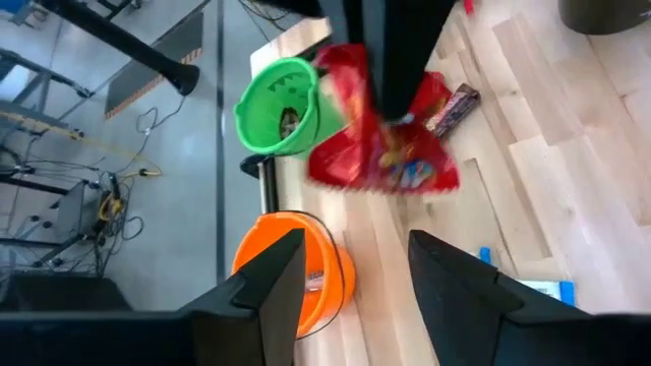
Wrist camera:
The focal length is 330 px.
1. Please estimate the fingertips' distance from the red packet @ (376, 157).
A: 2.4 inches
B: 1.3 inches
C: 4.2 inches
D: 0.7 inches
B: 1.3 inches
